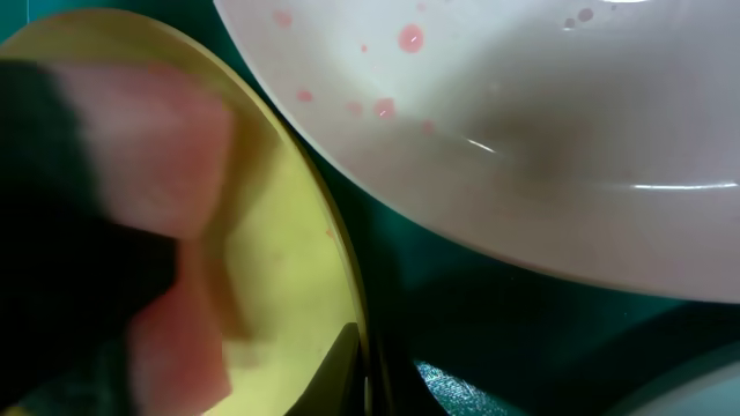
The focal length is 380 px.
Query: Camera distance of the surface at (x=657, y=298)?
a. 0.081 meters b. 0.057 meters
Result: a. 0.081 meters
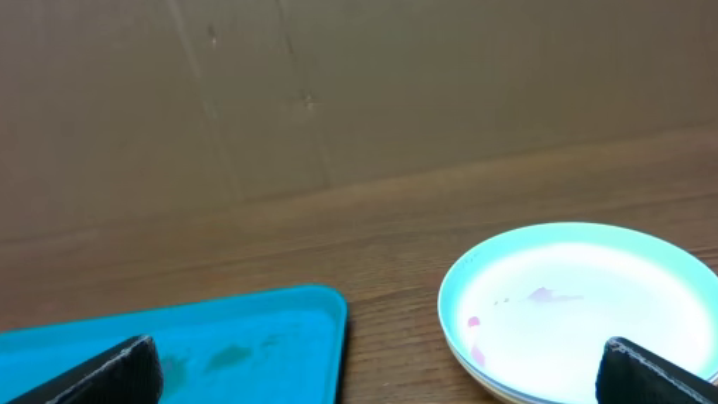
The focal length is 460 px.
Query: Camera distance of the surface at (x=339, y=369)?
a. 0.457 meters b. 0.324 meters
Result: b. 0.324 meters
